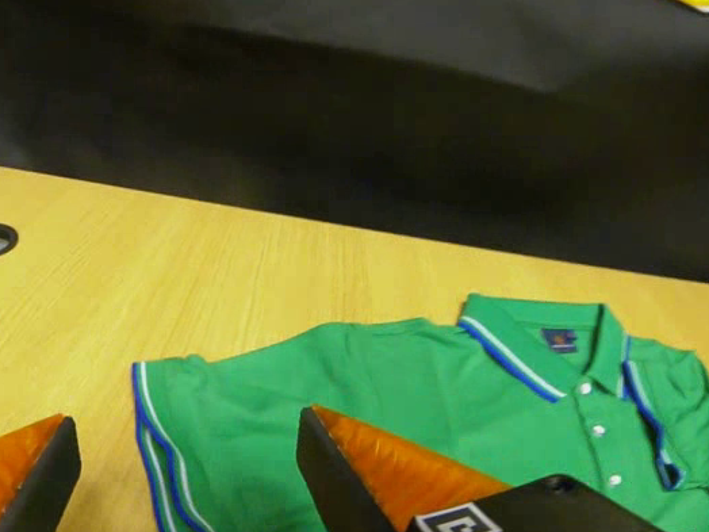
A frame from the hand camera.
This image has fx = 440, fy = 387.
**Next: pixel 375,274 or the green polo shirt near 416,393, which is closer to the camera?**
Should be the green polo shirt near 416,393.

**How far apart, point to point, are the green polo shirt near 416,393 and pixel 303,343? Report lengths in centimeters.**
About 7.4 centimeters.

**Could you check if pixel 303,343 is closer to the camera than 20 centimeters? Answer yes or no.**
no

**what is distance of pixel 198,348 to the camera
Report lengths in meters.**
0.230 meters, roughly.

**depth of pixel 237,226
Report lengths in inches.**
Depth: 13.3 inches.

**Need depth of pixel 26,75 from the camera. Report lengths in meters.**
Close to 0.303 meters.

